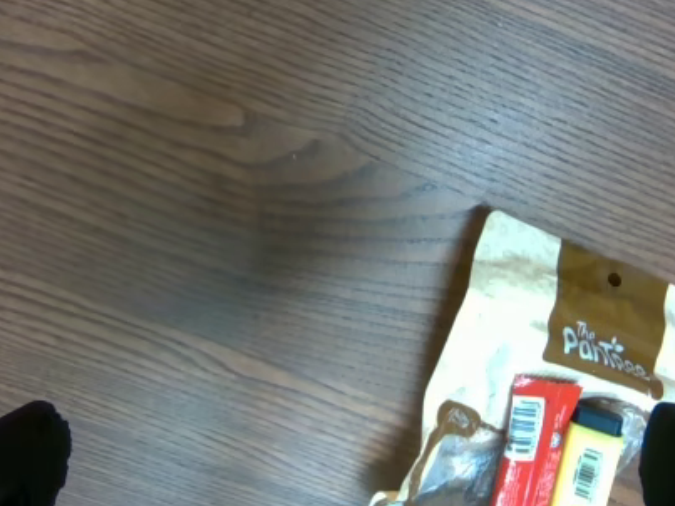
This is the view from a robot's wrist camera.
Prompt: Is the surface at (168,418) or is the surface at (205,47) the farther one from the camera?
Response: the surface at (168,418)

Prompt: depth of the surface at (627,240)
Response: 285 mm

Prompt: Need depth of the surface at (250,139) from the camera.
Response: 275 mm

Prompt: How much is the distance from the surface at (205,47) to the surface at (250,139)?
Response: 49 mm

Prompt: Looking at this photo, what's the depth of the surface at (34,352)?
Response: 302 mm

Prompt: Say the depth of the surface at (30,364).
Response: 304 mm

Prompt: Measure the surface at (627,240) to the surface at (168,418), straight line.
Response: 270 mm

